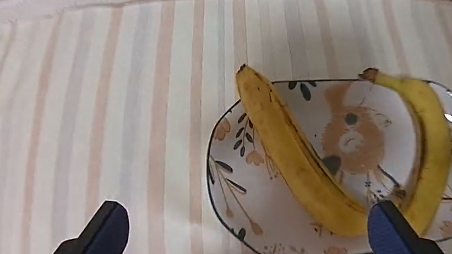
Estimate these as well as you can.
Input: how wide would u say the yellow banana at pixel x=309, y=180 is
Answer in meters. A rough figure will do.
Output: 0.03 m wide.
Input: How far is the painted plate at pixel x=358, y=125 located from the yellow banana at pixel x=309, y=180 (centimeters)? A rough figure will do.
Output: That's roughly 9 cm.
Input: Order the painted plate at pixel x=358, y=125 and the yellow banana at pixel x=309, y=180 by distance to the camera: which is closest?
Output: Closer: the yellow banana
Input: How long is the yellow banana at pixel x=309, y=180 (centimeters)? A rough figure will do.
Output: Around 16 cm, longest side.
